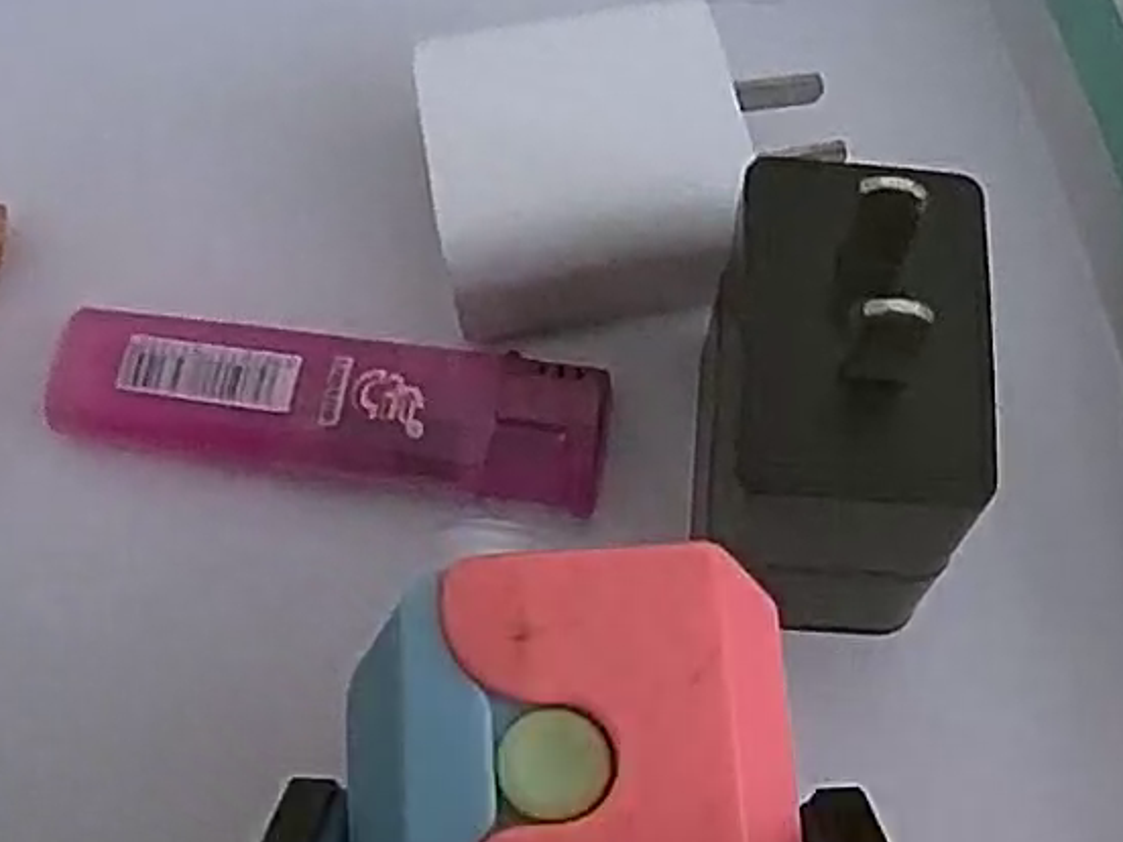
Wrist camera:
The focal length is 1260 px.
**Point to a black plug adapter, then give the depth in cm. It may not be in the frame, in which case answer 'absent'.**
(847, 397), 11.8 centimeters

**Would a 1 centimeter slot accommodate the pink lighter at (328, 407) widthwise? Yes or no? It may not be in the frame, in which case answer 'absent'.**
no

